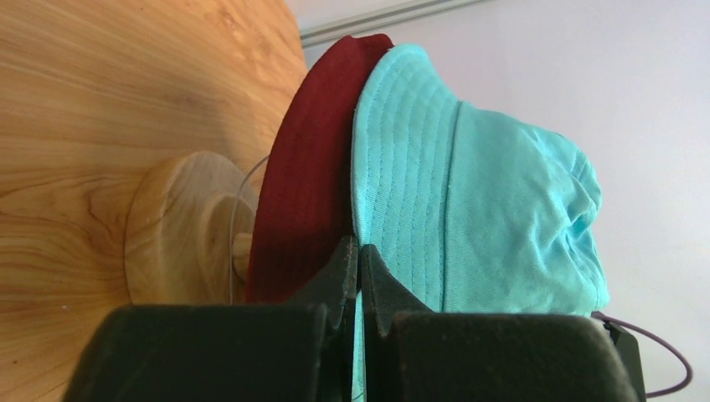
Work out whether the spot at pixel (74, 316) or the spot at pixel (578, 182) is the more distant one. the spot at pixel (578, 182)
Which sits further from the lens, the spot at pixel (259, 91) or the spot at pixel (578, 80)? the spot at pixel (578, 80)
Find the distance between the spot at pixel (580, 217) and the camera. 0.188 m
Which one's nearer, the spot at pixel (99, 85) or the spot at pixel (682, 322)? the spot at pixel (99, 85)
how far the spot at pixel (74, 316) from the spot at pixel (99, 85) 0.120 m
